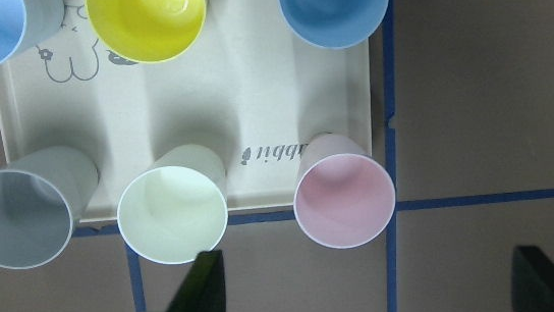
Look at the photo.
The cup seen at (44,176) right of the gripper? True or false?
false
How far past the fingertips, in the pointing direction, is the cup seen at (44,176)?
0.133 m
